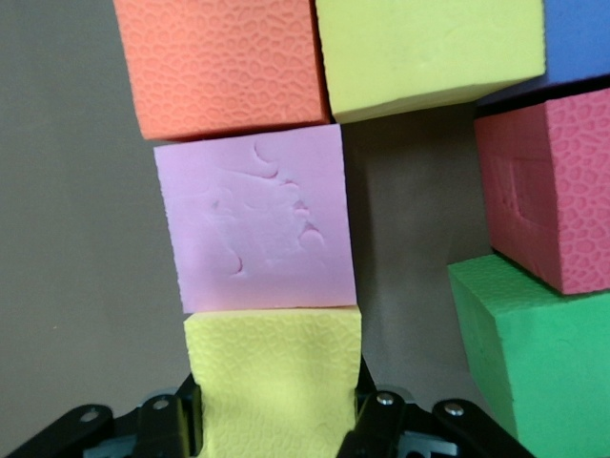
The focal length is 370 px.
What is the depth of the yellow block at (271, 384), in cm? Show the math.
True size ≈ 5.3 cm
Edges: (201, 387), (356, 381)
Size in pixels = √((356 - 201)² + (387 - 381)²) = 155 px
Depth = focal length · true size / size in pixels = 370 · 5.3 / 155 = 12.7 cm
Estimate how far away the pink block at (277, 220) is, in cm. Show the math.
True size ≈ 6.1 cm
Edges: (170, 231), (346, 214)
Size in pixels = √((346 - 170)² + (231 - 214)²) = 177 px
Depth = focal length · true size / size in pixels = 370 · 6.1 / 177 = 12.8 cm
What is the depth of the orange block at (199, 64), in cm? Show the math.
True size ≈ 6.1 cm
Edges: (129, 71), (320, 54)
Size in pixels = √((320 - 129)² + (71 - 54)²) = 192 px
Depth = focal length · true size / size in pixels = 370 · 6.1 / 192 = 11.8 cm
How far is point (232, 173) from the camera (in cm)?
12.1
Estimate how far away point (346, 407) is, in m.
0.125
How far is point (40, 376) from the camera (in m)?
0.221
